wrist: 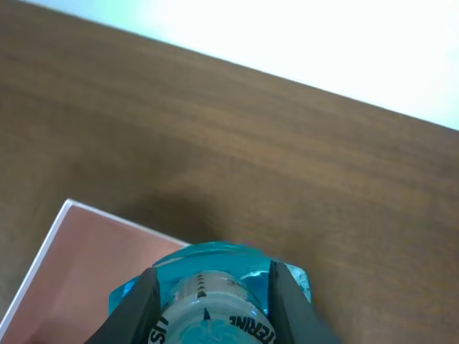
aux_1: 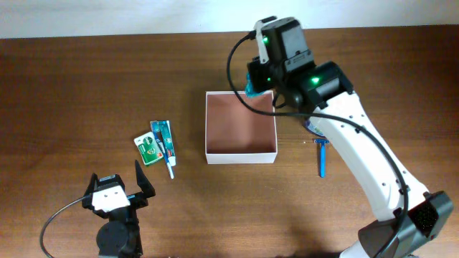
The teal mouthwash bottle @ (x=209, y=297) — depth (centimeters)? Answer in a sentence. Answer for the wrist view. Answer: The camera's distance to the teal mouthwash bottle @ (x=209, y=297) comes out to 7.6 centimetres.
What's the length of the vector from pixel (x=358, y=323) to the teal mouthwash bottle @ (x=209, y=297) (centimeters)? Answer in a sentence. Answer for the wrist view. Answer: The actual distance between pixel (x=358, y=323) and the teal mouthwash bottle @ (x=209, y=297) is close to 35.9 centimetres.
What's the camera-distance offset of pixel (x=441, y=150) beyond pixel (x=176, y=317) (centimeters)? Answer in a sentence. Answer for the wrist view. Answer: The extra depth of pixel (x=441, y=150) over pixel (x=176, y=317) is 39.5 centimetres.
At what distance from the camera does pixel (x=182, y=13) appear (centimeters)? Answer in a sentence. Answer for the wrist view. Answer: Pixel (x=182, y=13) has a depth from the camera of 43.0 centimetres.
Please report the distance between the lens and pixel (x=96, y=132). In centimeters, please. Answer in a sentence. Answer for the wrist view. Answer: The camera is separated from pixel (x=96, y=132) by 40.9 centimetres.
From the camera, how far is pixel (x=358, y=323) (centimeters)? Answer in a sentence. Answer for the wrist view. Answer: The camera is separated from pixel (x=358, y=323) by 36.9 centimetres.
